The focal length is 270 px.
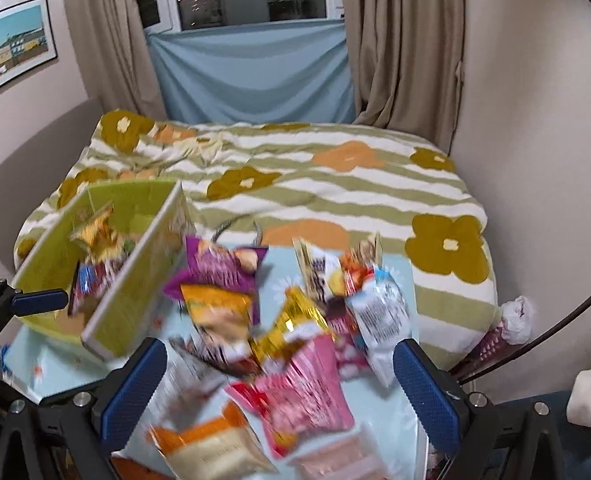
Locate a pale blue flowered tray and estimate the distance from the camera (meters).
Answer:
(383, 404), 0.270 meters

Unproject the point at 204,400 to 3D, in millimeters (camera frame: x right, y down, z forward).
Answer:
(-113, 201, 281)

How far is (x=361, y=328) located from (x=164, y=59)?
5.901 feet

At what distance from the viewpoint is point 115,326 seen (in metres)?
0.265

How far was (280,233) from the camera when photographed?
0.745 metres

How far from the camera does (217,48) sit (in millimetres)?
1227

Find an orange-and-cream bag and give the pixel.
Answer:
(212, 453)

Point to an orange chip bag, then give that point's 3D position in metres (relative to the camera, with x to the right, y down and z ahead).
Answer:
(219, 312), at (-0.084, 0.080, 0.280)

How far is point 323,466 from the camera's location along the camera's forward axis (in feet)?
0.663

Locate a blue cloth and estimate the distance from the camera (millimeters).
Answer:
(256,72), 1343 millimeters

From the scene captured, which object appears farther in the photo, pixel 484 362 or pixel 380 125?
pixel 380 125

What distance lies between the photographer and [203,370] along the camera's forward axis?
0.913ft

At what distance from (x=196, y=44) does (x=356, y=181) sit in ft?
4.162

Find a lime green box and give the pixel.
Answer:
(133, 282)

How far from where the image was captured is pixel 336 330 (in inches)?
12.02

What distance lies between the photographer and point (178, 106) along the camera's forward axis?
1486 millimetres

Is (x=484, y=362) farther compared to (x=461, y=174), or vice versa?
(x=461, y=174)

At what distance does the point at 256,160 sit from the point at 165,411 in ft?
3.203

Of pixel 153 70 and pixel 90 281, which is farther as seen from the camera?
pixel 153 70

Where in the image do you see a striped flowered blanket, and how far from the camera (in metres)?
[322,185], 0.886 metres

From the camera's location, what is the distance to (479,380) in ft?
2.489

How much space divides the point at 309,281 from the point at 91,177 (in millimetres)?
1184

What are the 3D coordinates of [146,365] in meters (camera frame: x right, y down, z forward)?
(-0.054, 0.045, 0.079)
